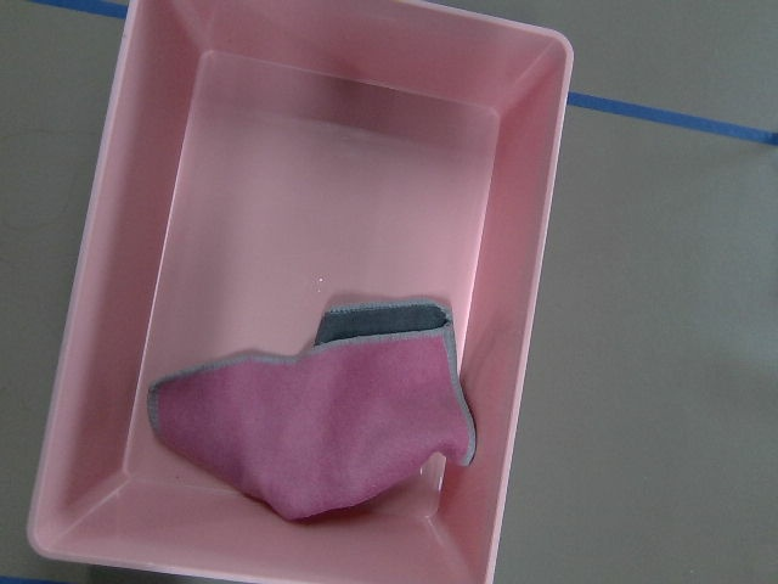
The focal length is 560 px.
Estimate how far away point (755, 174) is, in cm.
44.2
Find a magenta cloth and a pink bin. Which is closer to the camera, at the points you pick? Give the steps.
Magenta cloth: pixel (311, 432), depth: about 36.6 cm
Pink bin: pixel (306, 155), depth: about 40.6 cm
Compare the depths: 36.6 < 40.6
Answer: magenta cloth
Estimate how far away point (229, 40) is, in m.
0.385
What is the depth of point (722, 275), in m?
0.437
